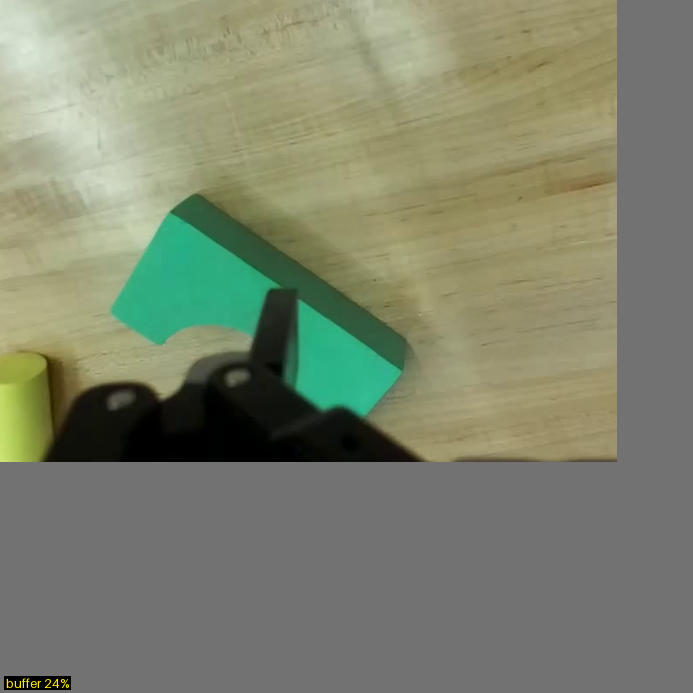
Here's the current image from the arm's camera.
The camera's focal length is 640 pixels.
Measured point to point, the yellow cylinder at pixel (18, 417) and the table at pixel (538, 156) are 352 millimetres apart.
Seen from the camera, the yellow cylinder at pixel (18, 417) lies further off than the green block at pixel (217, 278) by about 65 millimetres.
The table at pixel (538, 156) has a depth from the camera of 328 millimetres.
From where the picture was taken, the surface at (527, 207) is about 338 millimetres away.
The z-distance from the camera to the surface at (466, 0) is 312 millimetres.
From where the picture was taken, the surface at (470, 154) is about 335 millimetres away.
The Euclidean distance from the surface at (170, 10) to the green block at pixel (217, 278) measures 144 millimetres.
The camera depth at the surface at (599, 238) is 335 millimetres.
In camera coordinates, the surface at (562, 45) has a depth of 309 millimetres.
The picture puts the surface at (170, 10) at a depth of 346 millimetres.
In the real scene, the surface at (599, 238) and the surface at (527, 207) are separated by 43 millimetres, point to point.
